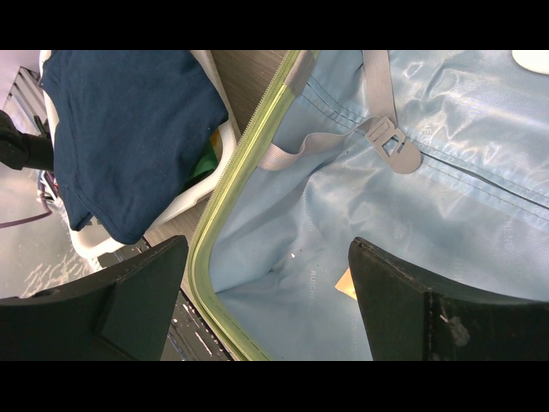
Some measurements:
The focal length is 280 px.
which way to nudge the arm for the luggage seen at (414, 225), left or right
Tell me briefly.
From what I can see, right.

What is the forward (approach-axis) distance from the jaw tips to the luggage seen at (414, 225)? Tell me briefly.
Approximately 71 mm.

